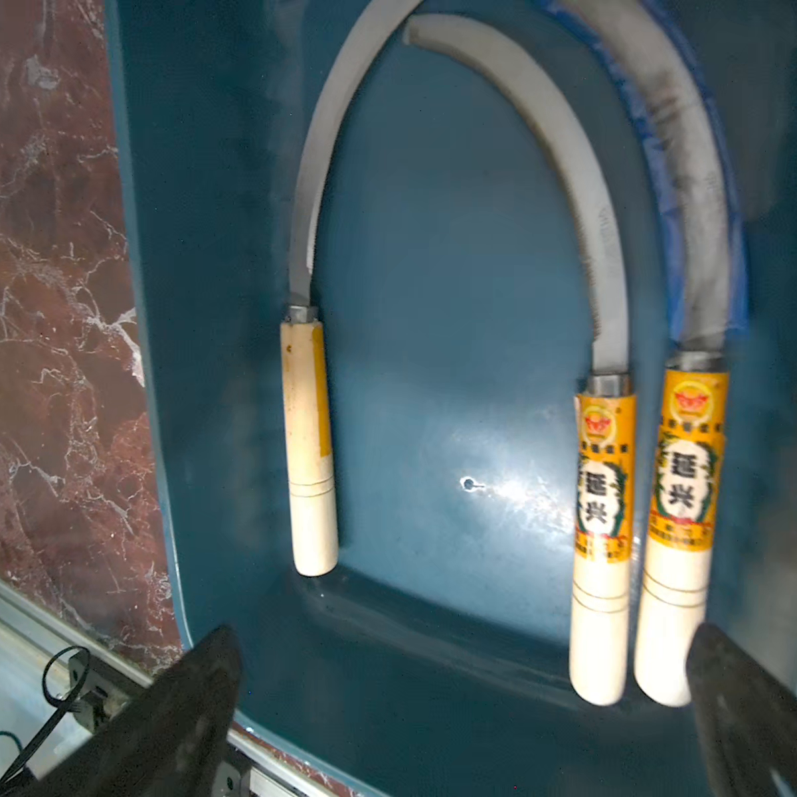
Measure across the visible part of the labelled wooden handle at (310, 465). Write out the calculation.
Actual size ≈ 12.5 cm
Opposite edges: (301, 323), (317, 575)
Apparent size = √((317 - 301)² + (575 - 323)²) = 253 px
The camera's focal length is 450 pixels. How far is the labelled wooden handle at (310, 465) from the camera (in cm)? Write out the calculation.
Depth = focal length × actual size / apparent size = 450 × 12.5 / 253 = 22.2 cm
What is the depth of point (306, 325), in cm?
21.9
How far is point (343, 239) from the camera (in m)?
0.219
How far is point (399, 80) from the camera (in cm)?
19.3
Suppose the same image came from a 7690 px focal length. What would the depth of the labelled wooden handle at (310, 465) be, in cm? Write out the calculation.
Depth = focal length × actual size / apparent size = 7690 × 12.5 / 253 = 379.9 cm
